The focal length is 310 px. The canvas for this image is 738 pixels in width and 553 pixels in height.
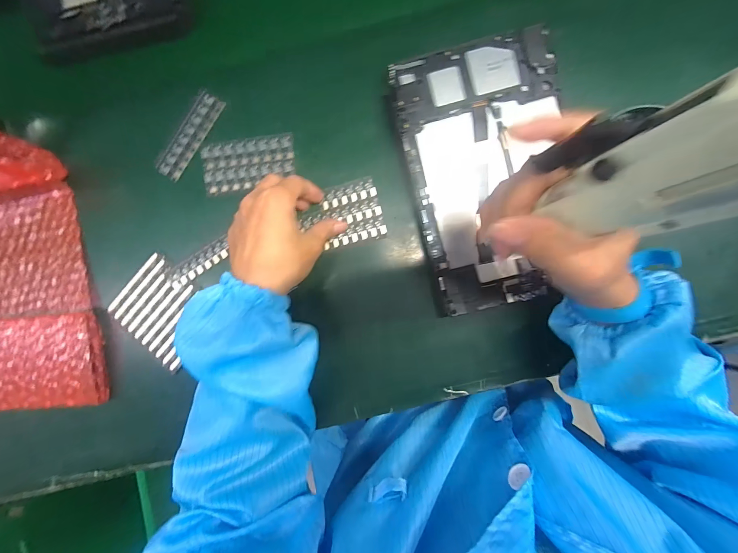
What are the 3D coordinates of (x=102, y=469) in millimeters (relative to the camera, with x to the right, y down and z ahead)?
(-289, 209, 339)

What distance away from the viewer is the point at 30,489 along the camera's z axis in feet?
1.141

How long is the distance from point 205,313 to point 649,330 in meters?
0.306

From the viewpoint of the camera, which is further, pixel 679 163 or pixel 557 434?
pixel 557 434

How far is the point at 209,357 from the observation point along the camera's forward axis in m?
0.223

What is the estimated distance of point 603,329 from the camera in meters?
0.227

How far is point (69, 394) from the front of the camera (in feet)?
1.055

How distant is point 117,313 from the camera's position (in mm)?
330

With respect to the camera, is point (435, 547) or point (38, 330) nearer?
point (435, 547)

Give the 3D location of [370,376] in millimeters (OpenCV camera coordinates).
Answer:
(2, 105, 330)

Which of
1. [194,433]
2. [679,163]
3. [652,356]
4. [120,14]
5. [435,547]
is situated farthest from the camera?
[120,14]

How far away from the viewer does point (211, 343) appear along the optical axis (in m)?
0.227

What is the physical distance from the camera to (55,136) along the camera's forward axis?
32.3cm

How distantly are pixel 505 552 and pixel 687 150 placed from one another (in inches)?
8.62

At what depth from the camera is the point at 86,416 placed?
0.349m

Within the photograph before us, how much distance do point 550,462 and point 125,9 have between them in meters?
0.558

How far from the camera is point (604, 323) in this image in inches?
8.93

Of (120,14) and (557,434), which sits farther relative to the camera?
(120,14)

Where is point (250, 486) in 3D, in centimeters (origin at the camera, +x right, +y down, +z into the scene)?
(-9.6, 17.1, 25.5)

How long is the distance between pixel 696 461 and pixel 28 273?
2.071ft

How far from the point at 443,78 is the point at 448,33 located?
2.74 inches

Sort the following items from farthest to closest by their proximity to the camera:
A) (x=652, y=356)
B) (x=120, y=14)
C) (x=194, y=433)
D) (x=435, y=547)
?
(x=120, y=14)
(x=194, y=433)
(x=435, y=547)
(x=652, y=356)

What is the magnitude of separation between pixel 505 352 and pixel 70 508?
84.4cm
